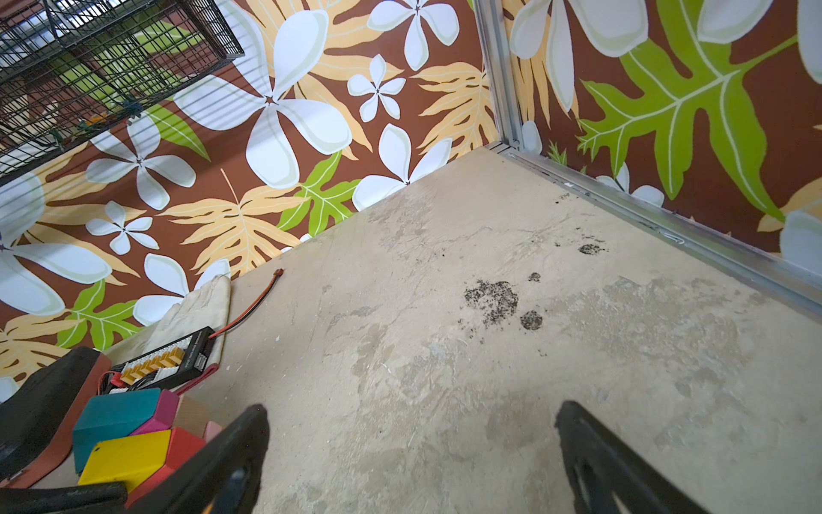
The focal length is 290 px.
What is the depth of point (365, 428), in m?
0.242
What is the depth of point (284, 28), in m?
0.432
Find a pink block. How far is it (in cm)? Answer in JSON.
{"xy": [161, 422], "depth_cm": 21.9}
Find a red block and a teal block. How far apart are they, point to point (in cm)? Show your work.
Red block: pixel (184, 445), depth ≈ 22.1 cm
Teal block: pixel (115, 414), depth ≈ 21.2 cm
Difference across the image ≈ 5.1 cm
Depth difference = 22.1 − 21.2 = 0.9 cm
Total distance = √(difference across the image² + depth difference²) = √(5.1² + 0.9²) = 5.2 cm
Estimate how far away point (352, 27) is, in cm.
45.2
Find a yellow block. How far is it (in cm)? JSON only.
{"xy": [126, 459], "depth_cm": 19.6}
